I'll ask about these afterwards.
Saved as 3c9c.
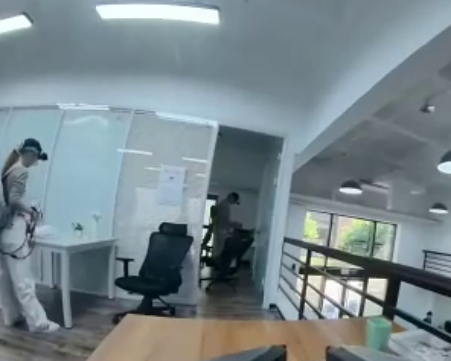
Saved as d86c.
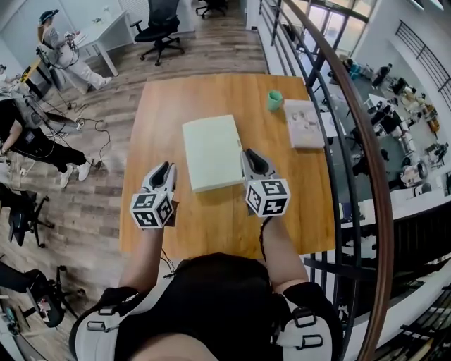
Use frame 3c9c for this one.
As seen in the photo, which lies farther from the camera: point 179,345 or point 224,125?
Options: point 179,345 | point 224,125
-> point 224,125
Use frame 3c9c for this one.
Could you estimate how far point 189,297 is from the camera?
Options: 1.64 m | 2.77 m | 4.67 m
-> 2.77 m
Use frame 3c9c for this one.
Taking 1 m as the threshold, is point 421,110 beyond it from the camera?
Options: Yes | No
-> Yes
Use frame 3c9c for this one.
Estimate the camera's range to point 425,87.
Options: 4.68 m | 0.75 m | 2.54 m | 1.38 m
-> 2.54 m
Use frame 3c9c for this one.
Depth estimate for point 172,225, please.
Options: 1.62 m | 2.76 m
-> 2.76 m
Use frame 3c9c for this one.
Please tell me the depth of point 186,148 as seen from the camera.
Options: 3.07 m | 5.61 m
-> 3.07 m
